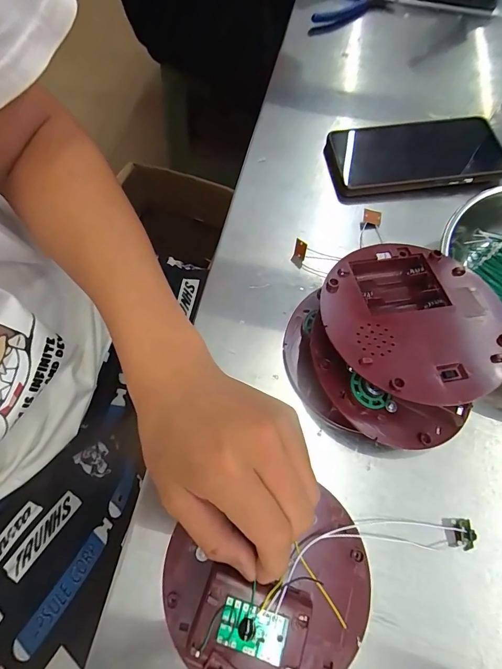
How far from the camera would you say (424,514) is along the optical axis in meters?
0.24

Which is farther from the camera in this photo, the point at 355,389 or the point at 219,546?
the point at 355,389

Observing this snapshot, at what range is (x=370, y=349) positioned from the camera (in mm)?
219

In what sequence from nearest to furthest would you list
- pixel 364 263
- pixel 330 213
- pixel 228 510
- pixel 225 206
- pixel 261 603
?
pixel 228 510 → pixel 261 603 → pixel 364 263 → pixel 330 213 → pixel 225 206

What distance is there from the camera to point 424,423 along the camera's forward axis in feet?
0.77

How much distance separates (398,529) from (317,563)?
0.193ft

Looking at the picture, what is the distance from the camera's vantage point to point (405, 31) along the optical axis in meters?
0.49

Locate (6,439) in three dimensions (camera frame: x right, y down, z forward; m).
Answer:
(-0.215, 0.092, 0.318)

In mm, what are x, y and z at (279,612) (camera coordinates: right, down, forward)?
(15, 153, 198)

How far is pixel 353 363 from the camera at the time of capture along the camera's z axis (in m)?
0.21

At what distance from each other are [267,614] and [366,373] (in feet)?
0.47

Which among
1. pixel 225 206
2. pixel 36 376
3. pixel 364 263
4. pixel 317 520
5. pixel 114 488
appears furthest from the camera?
pixel 225 206

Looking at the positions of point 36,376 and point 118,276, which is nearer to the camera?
point 118,276

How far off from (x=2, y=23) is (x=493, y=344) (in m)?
0.33

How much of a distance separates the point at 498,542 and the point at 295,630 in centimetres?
14.1

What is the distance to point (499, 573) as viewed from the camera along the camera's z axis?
224 millimetres

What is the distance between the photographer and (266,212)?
0.33 metres

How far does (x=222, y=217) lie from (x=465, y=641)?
85.8 cm

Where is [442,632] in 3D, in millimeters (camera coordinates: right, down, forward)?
(113, 176, 213)

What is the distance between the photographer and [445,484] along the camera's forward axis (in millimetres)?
243

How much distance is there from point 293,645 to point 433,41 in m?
0.75

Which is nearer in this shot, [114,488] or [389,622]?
[389,622]

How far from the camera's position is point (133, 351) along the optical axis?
22.9cm
